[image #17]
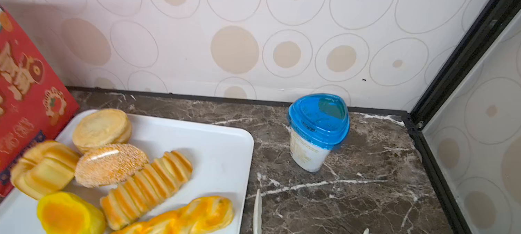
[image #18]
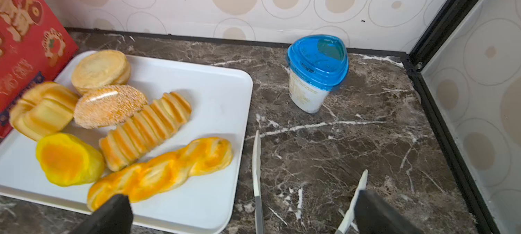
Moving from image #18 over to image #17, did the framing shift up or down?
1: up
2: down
1
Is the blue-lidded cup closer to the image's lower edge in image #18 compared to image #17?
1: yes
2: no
2
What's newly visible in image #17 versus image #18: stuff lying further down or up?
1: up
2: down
1
